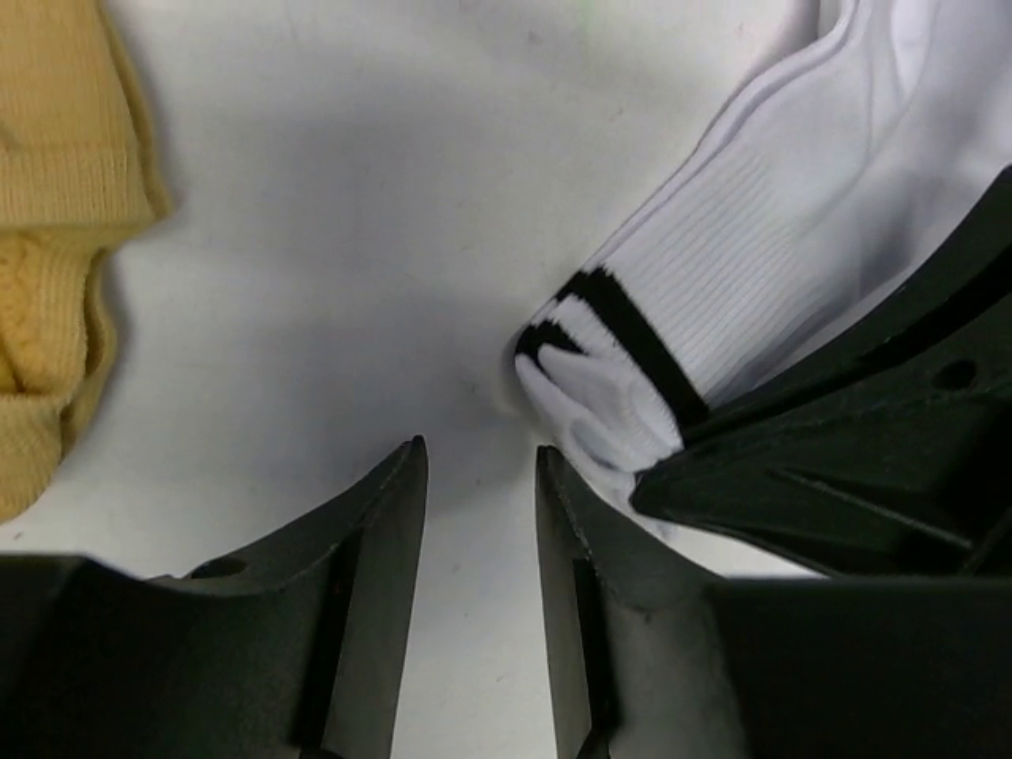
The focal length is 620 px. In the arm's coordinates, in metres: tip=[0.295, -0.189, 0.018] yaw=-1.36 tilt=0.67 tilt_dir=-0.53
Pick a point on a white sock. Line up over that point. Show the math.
White sock: at (851, 157)
Going straight down, the gripper lands at: (461, 438)
Gap right in the image ≈ 0.125 m
Gap up in the image ≈ 0.066 m
Image right, in the arm's axes = (cos(yaw), sin(yaw)) = (cos(-1.36), sin(-1.36)) = (0.209, -0.978)
Image up, in the arm's axes = (-sin(yaw), cos(yaw)) = (0.978, 0.209)
Move = gap right × image right + gap up × image up = 0.125 × (0.209, -0.978) + 0.066 × (0.978, 0.209) = (0.091, -0.108) m
New position = tip + move = (0.295, -0.189) + (0.091, -0.108) = (0.386, -0.297) m
Distance to move = √(0.091² + (-0.108)²) = 0.141 m
Lined up to begin with (within 0.02 m)? 0.141 ≥ 0.02, so no
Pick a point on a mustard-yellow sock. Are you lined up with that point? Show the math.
Mustard-yellow sock: at (83, 188)
Going straight down, the gripper lands at: (461, 438)
Gap right in the image ≈ -0.067 m
Gap up in the image ≈ 0.065 m
Image right, in the arm's axes = (cos(yaw), sin(yaw)) = (cos(-1.36), sin(-1.36)) = (0.209, -0.978)
Image up, in the arm's axes = (-sin(yaw), cos(yaw)) = (0.978, 0.209)
Move = gap right × image right + gap up × image up = -0.067 × (0.209, -0.978) + 0.065 × (0.978, 0.209) = (0.050, 0.079) m
New position = tip + move = (0.295, -0.189) + (0.050, 0.079) = (0.345, -0.110) m
Distance to move = √(0.050² + 0.079²) = 0.093 m
Lined up (within 0.02 m)? 0.093 ≥ 0.02, so no
